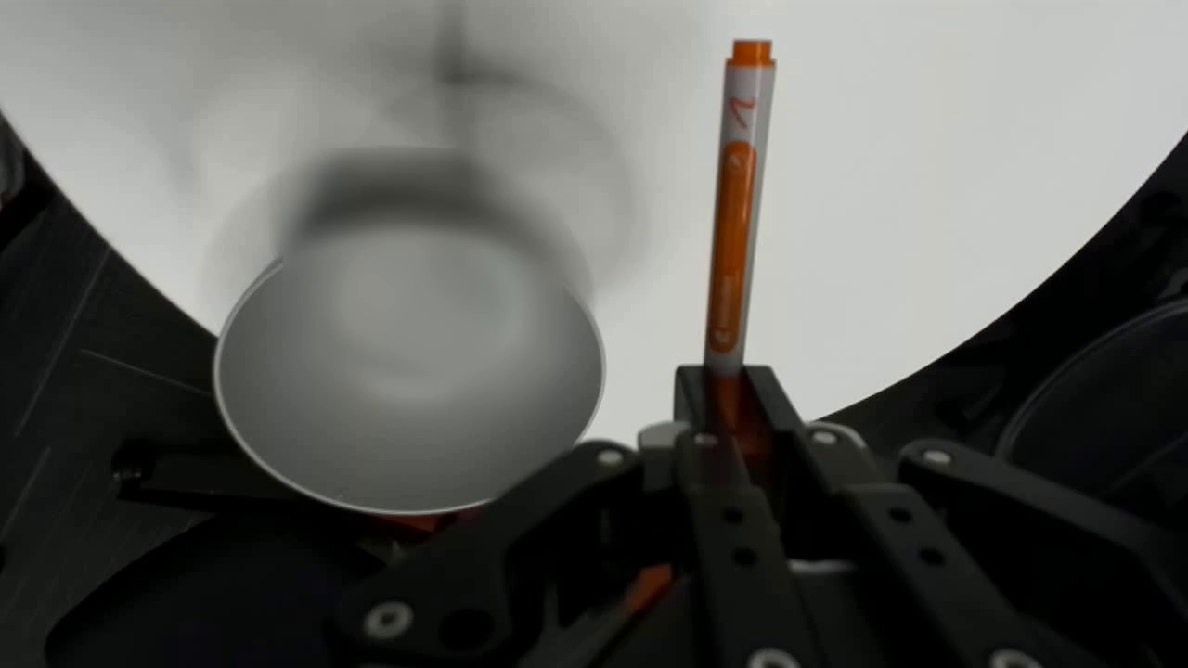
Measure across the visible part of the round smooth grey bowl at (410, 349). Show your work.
Actual size ~ 17.1 cm
Opposite edges: (214, 369), (602, 369)
Apparent size = 602 - 214 = 388 px
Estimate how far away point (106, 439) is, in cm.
127.1
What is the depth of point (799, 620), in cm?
7.6
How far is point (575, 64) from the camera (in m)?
0.31
